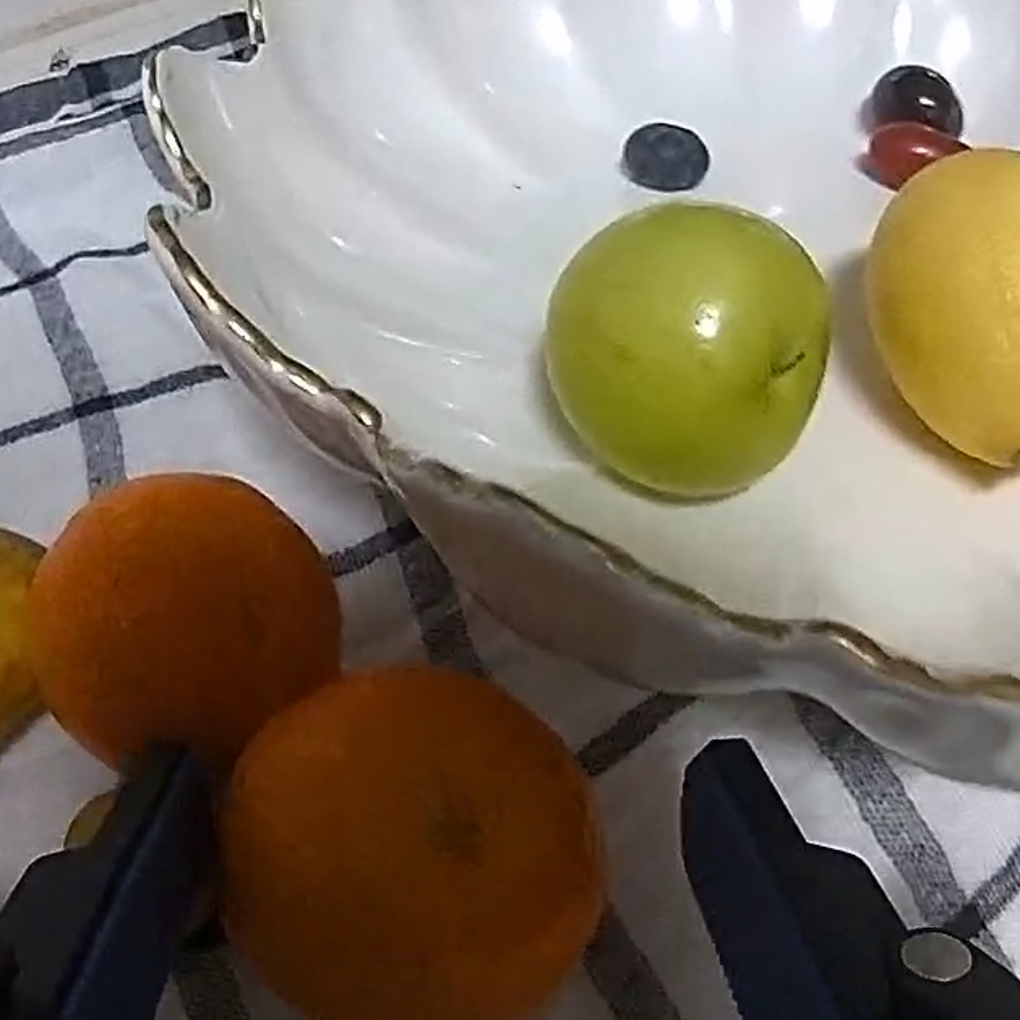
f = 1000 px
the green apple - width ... 45 millimeters
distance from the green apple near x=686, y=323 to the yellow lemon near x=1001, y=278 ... 57 millimeters
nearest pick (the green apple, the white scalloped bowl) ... the green apple
